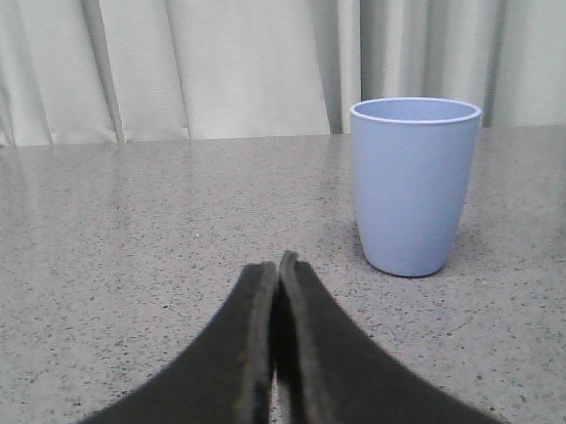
Q1. What distance separates the point at (132, 408) from the camera (cm)? Answer in a sentence.
A1. From where the picture was taken, the point at (132, 408) is about 6.4 cm away.

Q2. what's the real distance the point at (231, 260) to the point at (420, 53)
Answer in cm. Answer in a sentence.
A2. In the real scene, the point at (231, 260) and the point at (420, 53) are separated by 47.8 cm, point to point.

Q3. What's the range from the camera to the point at (125, 152) (cm)? Answer in a sentence.
A3. The camera's distance to the point at (125, 152) comes out to 63.0 cm.

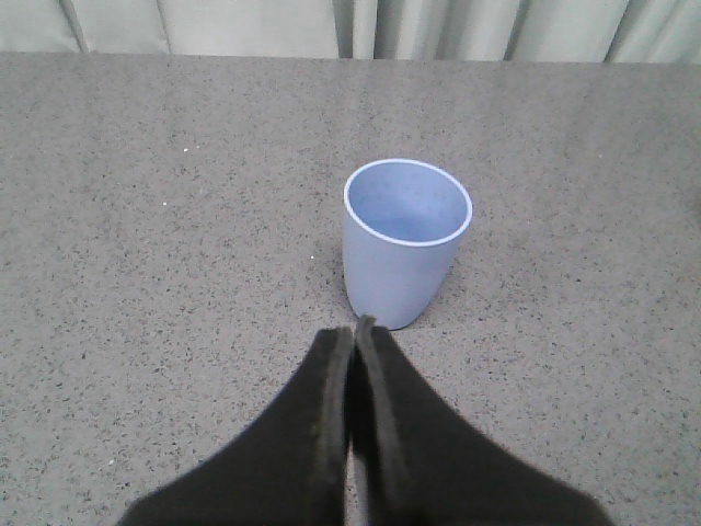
Q4. What distance separates the point at (16, 18) from the camera (cm)? Answer in a sentence.
A4. From where the picture was taken, the point at (16, 18) is about 56.8 cm away.

Q5. what's the real distance the point at (87, 156) to the point at (459, 336)
Answer in cm. Answer in a sentence.
A5. In the real scene, the point at (87, 156) and the point at (459, 336) are separated by 35.9 cm, point to point.

Q6. What's the range from the camera to the point at (524, 316) (cm)? Answer in a sentence.
A6. The camera's distance to the point at (524, 316) comes out to 40.3 cm.

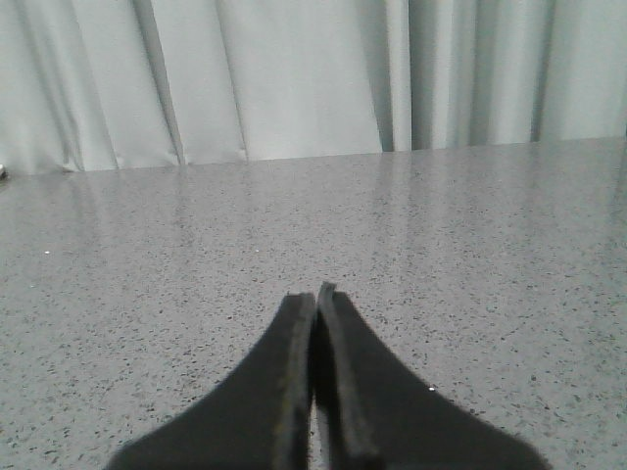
Q7. What distance separates the point at (560, 136) from the camera (cm)? Answer in a sentence.
A7. From where the picture was taken, the point at (560, 136) is about 72.3 cm away.

Q8. what's the real distance the point at (456, 316) to the point at (560, 136)
Answer in cm. Answer in a sentence.
A8. In the real scene, the point at (456, 316) and the point at (560, 136) are separated by 54.6 cm, point to point.

Q9. What's the range from the camera to the point at (182, 25) (cm)? Answer in a sentence.
A9. The camera's distance to the point at (182, 25) comes out to 61.6 cm.

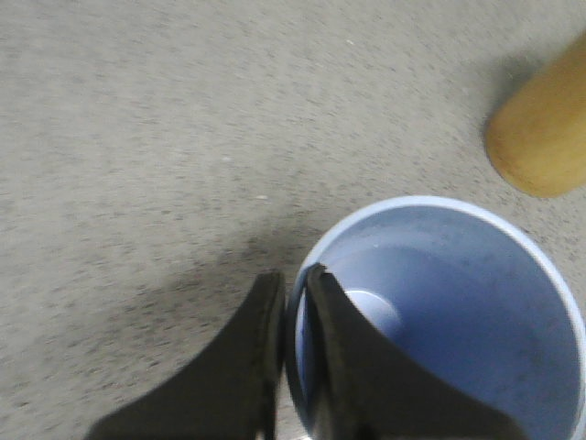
Q10. What distance separates the point at (99, 390) from the camera (cm)? Answer in a sentence.
A10. From where the picture was taken, the point at (99, 390) is about 24.1 cm away.

Q11. what's the real distance the point at (99, 390) to the point at (314, 356)
Answer in cm. Answer in a sentence.
A11. In the real scene, the point at (99, 390) and the point at (314, 356) are separated by 18.8 cm, point to point.

Q12. What's the range from the camera to the point at (172, 388) (cm)? Answer in a sentence.
A12. The camera's distance to the point at (172, 388) comes out to 6.8 cm.

